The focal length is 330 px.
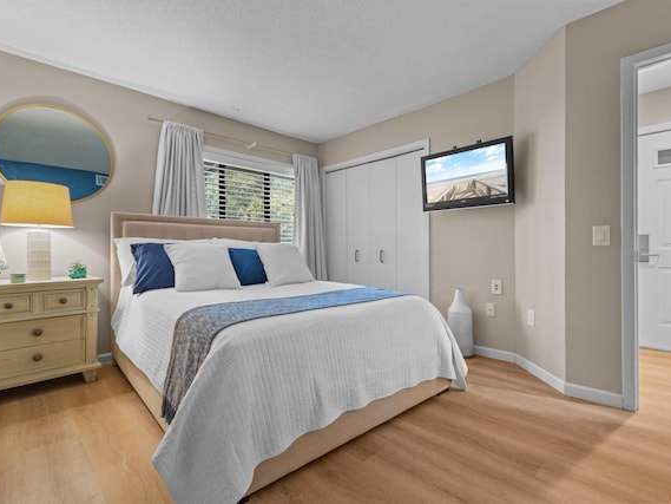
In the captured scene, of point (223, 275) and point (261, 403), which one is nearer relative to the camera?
point (261, 403)

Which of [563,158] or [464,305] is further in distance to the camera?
[464,305]

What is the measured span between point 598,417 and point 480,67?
273 centimetres

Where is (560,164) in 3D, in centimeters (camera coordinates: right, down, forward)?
(163, -63, 243)

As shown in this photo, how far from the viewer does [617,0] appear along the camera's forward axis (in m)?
2.12

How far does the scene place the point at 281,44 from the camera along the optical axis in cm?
244

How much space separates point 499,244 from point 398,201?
1.25 meters

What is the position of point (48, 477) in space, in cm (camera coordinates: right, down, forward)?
(-129, 101, 145)

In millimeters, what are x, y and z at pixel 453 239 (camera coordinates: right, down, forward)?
(1209, -133, 3435)

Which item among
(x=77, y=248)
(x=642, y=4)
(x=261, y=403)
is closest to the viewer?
(x=261, y=403)

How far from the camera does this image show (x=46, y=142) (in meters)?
2.66

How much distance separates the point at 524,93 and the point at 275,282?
2.66m

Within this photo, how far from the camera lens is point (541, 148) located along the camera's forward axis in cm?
266

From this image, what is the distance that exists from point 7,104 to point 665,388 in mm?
5377

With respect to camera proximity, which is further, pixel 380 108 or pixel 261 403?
pixel 380 108

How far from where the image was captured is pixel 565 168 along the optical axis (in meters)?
2.39

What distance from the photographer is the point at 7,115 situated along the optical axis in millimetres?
2492

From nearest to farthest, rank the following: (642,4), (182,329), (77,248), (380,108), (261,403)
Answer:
(261,403) < (182,329) < (642,4) < (77,248) < (380,108)

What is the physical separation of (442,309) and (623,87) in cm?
228

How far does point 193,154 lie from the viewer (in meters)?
3.43

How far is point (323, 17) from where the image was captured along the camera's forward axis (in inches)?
85.2

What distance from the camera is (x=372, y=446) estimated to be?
173 centimetres

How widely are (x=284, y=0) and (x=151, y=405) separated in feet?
8.42
